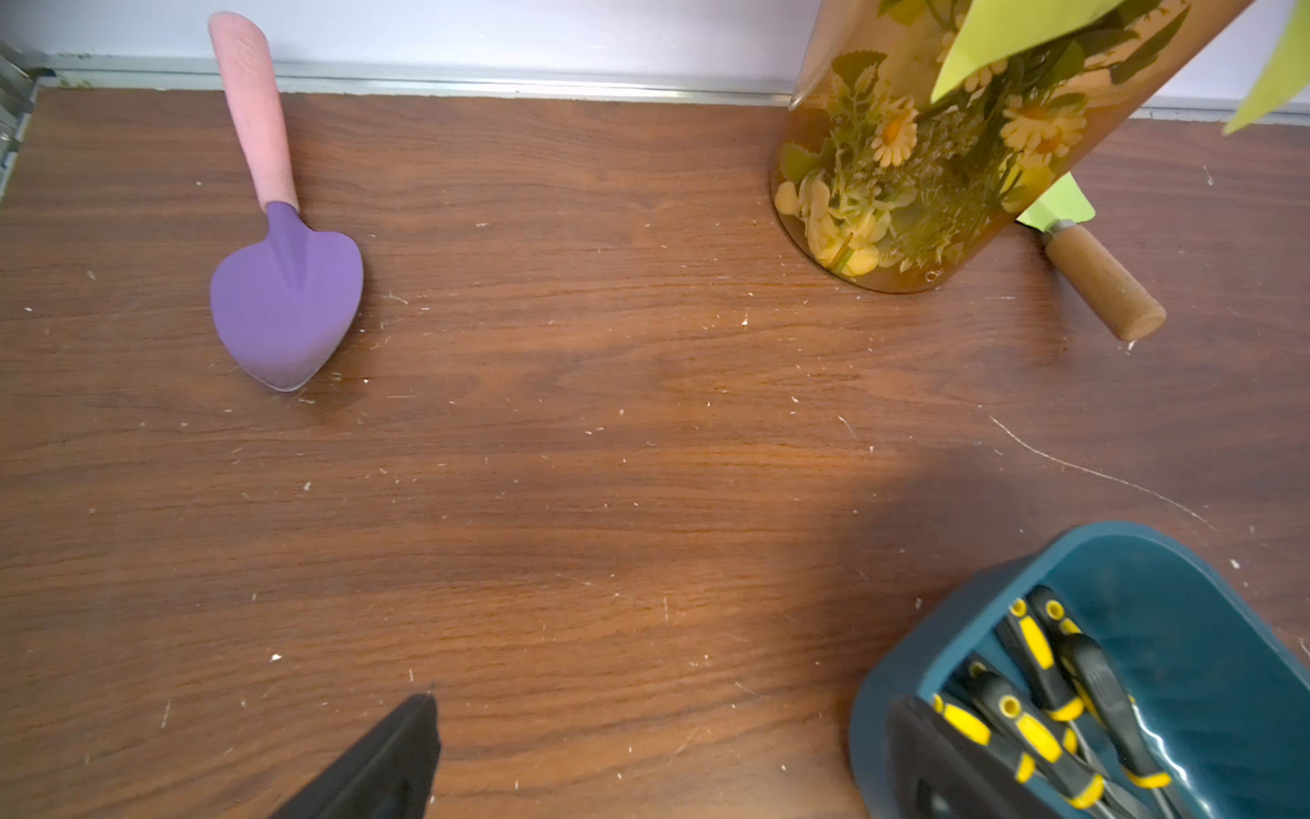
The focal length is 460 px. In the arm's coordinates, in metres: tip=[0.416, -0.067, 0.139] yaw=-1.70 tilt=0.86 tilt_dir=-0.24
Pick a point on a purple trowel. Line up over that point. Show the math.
Purple trowel: pixel (288, 285)
Where the gripper would land: (621, 673)
Offset right in the image ≈ -0.179 m
Offset up in the image ≈ 0.175 m
Image right, in the arm's axes = (cos(yaw), sin(yaw)) = (cos(-1.70), sin(-1.70)) = (-0.129, -0.992)
Image up, in the arm's axes = (-sin(yaw), cos(yaw)) = (0.992, -0.129)
Move = offset right × image right + offset up × image up = -0.179 × (-0.129, -0.992) + 0.175 × (0.992, -0.129) = (0.197, 0.155) m
Goal = tip + move = (0.416, -0.067) + (0.197, 0.155) = (0.613, 0.088) m
Length of the move = √(0.197² + 0.155²) = 0.251 m
Lined up before the move (within 0.02 m)? 0.251 ≥ 0.02, so no
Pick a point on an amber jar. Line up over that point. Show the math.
Amber jar: pixel (903, 177)
Where the gripper would land: (621, 673)
Offset right in the image ≈ 0.135 m
Offset up in the image ≈ 0.218 m
Image right, in the arm's axes = (cos(yaw), sin(yaw)) = (cos(-1.70), sin(-1.70)) = (-0.129, -0.992)
Image up, in the arm's axes = (-sin(yaw), cos(yaw)) = (0.992, -0.129)
Move = offset right × image right + offset up × image up = 0.135 × (-0.129, -0.992) + 0.218 × (0.992, -0.129) = (0.199, -0.162) m
Goal = tip + move = (0.416, -0.067) + (0.199, -0.162) = (0.615, -0.229) m
Length of the move = √(0.199² + (-0.162)²) = 0.257 m
Lined up before the move (within 0.02 m)? 0.257 ≥ 0.02, so no
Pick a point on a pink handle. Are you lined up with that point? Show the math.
Pink handle: pixel (239, 38)
Where the gripper would land: (621, 673)
Offset right in the image ≈ -0.225 m
Offset up in the image ≈ 0.310 m
Image right, in the arm's axes = (cos(yaw), sin(yaw)) = (cos(-1.70), sin(-1.70)) = (-0.129, -0.992)
Image up, in the arm's axes = (-sin(yaw), cos(yaw)) = (0.992, -0.129)
Move = offset right × image right + offset up × image up = -0.225 × (-0.129, -0.992) + 0.310 × (0.992, -0.129) = (0.337, 0.183) m
Goal = tip + move = (0.416, -0.067) + (0.337, 0.183) = (0.753, 0.116) m
Length of the move = √(0.337² + 0.183²) = 0.383 m
Lined up (within 0.02 m)? 0.383 ≥ 0.02, so no
